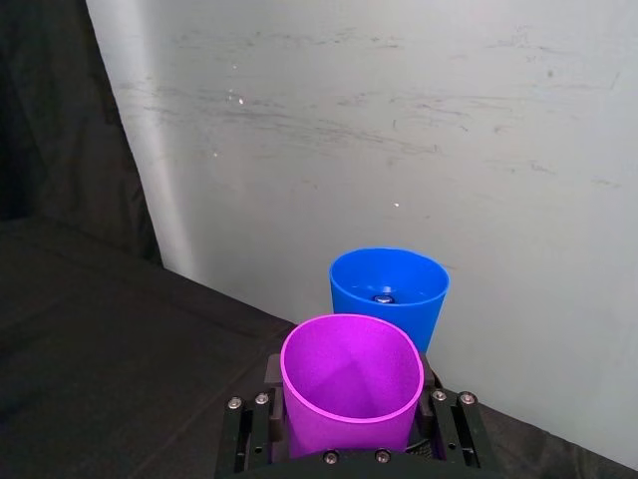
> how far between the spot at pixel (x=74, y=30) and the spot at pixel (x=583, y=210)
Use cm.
The distance is about 88.7 centimetres.
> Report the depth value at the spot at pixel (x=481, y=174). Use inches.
It's roughly 21.9 inches from the lens.
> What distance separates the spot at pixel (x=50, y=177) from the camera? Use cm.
Roughly 76.5 centimetres from the viewpoint.
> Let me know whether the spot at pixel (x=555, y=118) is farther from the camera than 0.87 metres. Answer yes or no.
no
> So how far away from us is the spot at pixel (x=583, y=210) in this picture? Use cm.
Around 50.7 centimetres.
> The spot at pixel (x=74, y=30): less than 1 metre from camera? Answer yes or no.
yes
